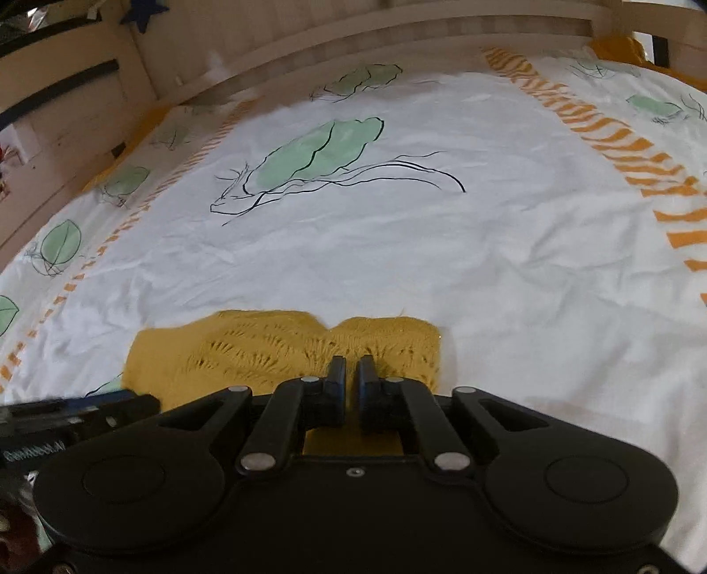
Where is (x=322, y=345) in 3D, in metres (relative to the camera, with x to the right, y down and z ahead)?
(-0.016, 0.025, 0.150)

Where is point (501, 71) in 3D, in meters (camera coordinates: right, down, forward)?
(0.349, -0.529, 0.611)

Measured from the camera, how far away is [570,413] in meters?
0.11

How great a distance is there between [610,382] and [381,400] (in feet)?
0.34

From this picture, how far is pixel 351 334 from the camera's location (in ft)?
0.49

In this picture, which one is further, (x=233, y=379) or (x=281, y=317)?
(x=281, y=317)

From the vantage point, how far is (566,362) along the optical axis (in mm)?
127

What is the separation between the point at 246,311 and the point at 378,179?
188mm

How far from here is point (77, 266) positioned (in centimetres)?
49.7

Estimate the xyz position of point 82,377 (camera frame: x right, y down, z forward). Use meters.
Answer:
(-0.270, 0.086, 0.231)

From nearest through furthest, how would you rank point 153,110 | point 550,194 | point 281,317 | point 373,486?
point 373,486, point 281,317, point 550,194, point 153,110

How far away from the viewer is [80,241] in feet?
1.83

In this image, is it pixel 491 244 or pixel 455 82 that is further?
pixel 455 82

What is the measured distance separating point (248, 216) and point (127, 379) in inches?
9.51

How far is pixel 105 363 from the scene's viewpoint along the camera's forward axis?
9.41 inches

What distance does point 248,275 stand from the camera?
10.81 inches

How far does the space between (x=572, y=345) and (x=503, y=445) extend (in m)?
0.10

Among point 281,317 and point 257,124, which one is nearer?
point 281,317

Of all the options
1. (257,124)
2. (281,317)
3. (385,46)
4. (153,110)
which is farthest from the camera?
(153,110)

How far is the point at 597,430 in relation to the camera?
0.316 feet

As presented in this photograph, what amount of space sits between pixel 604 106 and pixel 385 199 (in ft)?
1.38

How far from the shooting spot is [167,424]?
0.07m

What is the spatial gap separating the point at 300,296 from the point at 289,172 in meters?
0.28
